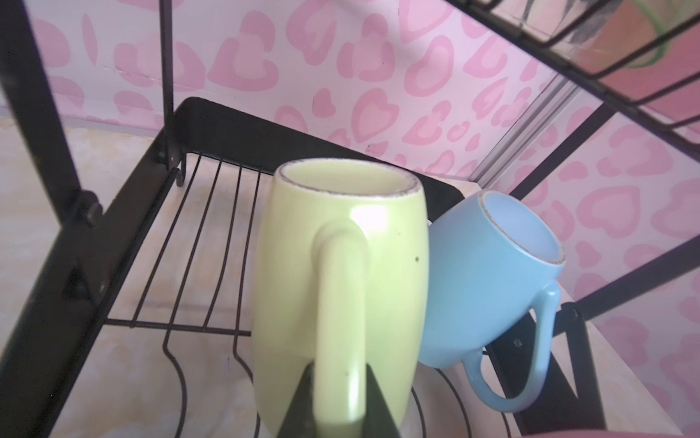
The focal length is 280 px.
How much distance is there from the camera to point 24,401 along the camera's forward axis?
0.287 ft

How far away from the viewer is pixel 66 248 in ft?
0.277

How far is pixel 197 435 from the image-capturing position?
13.5 centimetres

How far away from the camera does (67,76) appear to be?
0.782ft

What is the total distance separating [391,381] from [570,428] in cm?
15.9

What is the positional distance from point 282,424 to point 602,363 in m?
0.436

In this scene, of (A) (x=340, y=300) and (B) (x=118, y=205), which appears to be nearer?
(A) (x=340, y=300)

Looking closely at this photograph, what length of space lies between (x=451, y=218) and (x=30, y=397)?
0.204 metres

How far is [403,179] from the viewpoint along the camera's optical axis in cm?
11.5

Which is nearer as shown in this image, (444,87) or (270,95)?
(270,95)

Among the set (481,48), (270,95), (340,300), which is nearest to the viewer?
(340,300)

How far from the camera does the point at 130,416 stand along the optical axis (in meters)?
0.131

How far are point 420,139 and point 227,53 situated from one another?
302 millimetres

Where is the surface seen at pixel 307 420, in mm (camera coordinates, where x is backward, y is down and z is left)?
(-66, 46, 10)

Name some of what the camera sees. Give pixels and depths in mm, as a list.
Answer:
- green mug (337,241): 80 mm
- light blue mug (486,284): 157 mm

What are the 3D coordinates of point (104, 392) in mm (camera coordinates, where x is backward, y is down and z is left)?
(-133, 83, 125)

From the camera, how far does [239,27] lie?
0.263m

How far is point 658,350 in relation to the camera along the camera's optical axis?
38.8cm
